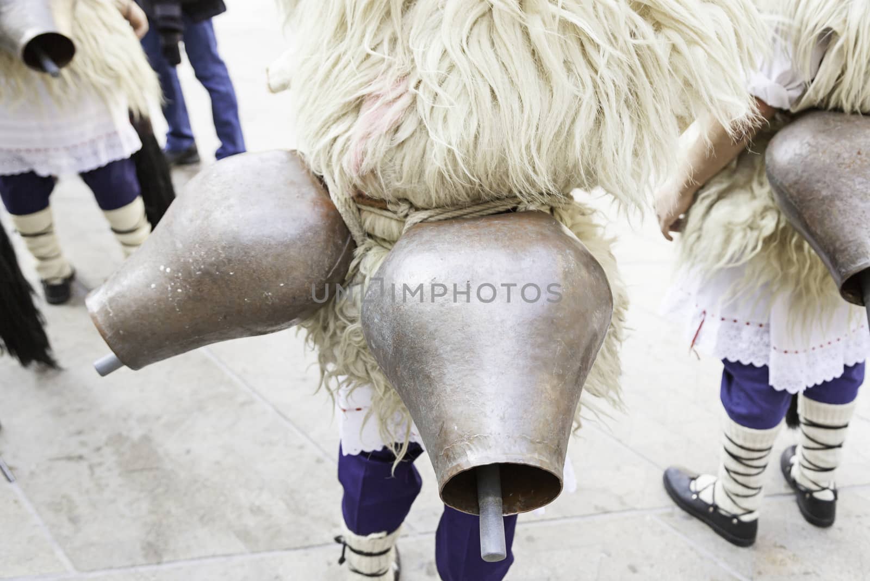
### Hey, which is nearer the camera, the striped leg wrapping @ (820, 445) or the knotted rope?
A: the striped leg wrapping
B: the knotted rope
B

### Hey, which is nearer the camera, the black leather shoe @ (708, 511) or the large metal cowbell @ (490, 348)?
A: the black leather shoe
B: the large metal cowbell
B

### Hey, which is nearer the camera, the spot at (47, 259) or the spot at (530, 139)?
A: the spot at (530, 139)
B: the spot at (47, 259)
A

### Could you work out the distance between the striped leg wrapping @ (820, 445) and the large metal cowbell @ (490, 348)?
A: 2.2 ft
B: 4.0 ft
B

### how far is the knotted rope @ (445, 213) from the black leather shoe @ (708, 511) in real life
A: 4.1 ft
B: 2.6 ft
A

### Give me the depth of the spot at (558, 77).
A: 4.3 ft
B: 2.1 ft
A

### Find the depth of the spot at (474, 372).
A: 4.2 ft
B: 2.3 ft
A

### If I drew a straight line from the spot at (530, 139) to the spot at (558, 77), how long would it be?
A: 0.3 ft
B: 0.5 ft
A

